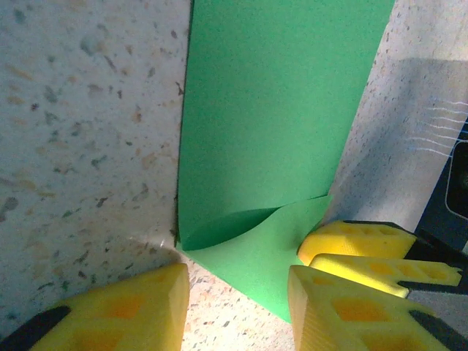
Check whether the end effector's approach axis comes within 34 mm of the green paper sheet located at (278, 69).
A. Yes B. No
B
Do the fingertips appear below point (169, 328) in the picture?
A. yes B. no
B
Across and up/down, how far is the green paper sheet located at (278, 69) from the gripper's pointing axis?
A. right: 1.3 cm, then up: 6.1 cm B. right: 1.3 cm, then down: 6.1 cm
A
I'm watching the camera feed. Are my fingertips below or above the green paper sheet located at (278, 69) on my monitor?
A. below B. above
A
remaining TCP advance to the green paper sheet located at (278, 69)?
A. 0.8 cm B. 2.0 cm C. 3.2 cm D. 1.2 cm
C
